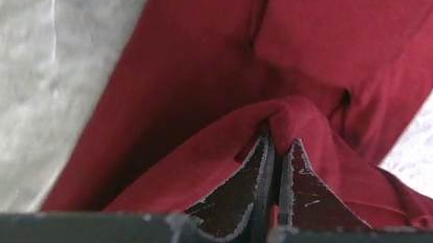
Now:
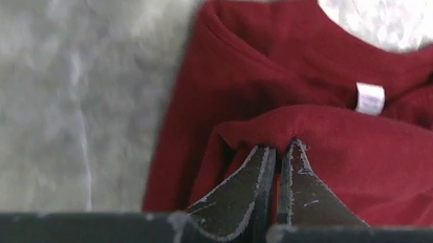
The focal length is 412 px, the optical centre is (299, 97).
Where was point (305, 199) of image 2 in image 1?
on the gripper
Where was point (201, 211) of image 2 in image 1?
on the gripper
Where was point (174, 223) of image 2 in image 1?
on the gripper
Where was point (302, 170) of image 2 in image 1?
on the gripper
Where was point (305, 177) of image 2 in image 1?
on the gripper
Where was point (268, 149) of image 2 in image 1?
on the gripper
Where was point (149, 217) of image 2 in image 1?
on the gripper
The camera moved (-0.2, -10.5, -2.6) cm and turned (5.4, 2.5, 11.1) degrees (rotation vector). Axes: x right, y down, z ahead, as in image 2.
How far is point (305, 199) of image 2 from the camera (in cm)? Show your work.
In image 1: it moves with the camera, so can't triangulate
Estimated depth ≈ 8.8 cm
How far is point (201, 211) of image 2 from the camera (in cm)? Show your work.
In image 1: it moves with the camera, so can't triangulate
Estimated depth ≈ 8.0 cm
